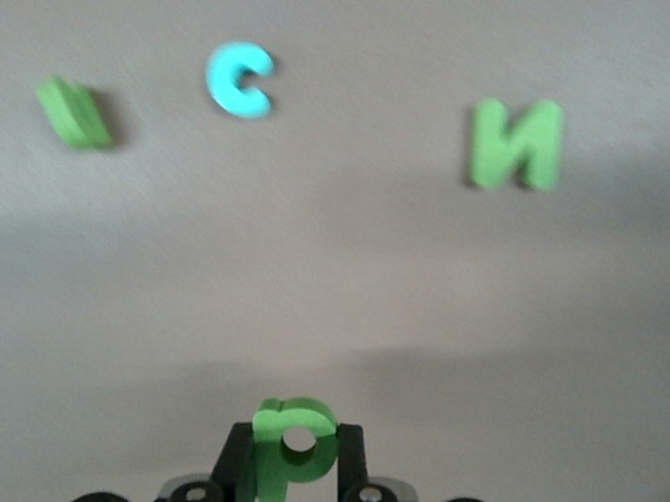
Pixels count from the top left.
### what is distance between pixel <378, 177> and pixel <401, 154>
[A] 1.0 inches
[B] 0.5 inches
B

### What is the depth value of pixel <401, 154>?
[A] 4.6 inches
[B] 2.6 inches
[C] 8.0 inches
C

### How far away does pixel <571, 50> sit from the point where this was shot?
[A] 3.6 inches
[B] 16.7 inches
[C] 7.8 inches
[D] 1.7 inches
C

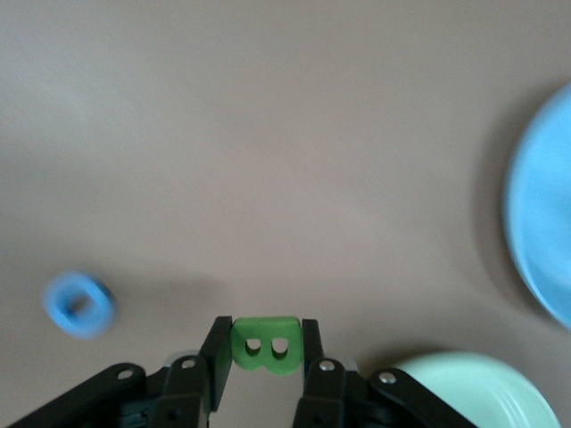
### what is distance between pixel <85, 243> and pixel <52, 398>
[A] 18.0 inches
[B] 3.8 inches
[C] 38.9 inches
[D] 8.3 inches
B

### What is the depth value of pixel <388, 184>?
[A] 9.7 inches
[B] 4.7 inches
A

### How far away does pixel <325, 175> sit from the point where this was shot?
[A] 9.4 inches
[B] 6.7 inches
A

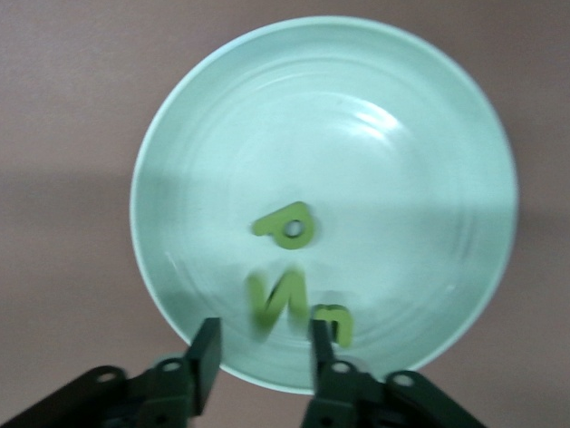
### what is distance between the plate at <402, 176> and pixel <184, 26>
[A] 5.7 inches
[B] 15.0 inches
[C] 24.5 inches
[D] 9.2 inches
A

### What is the depth value of pixel <37, 50>?
[A] 7.4 inches
[B] 2.3 inches
[C] 4.1 inches
[D] 13.1 inches
A

### How far away does the plate at <402, 176> sit from the point where this was shot?
[A] 7.8 inches
[B] 2.1 inches
[C] 4.1 inches
A

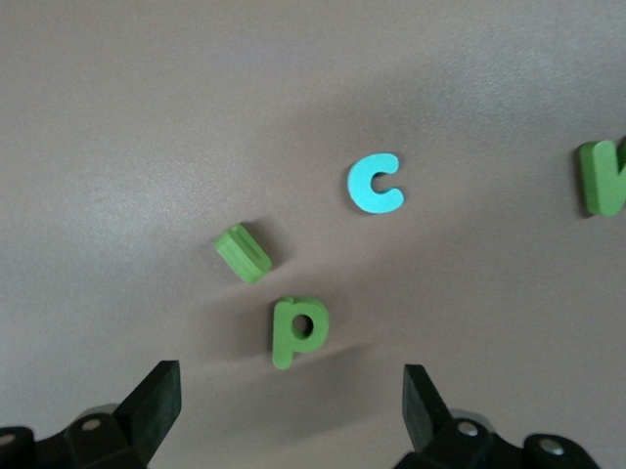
### what is distance between the green block at <244, 254> and pixel <51, 197>
[A] 3.7 inches
[B] 1.8 inches
A

### What is the depth value of pixel <47, 33>?
[A] 6.1 inches
[B] 12.9 inches
A

### How far away does the green block at <244, 254> sit from the point where this was shot?
[A] 11.1 inches
[B] 5.9 inches
B

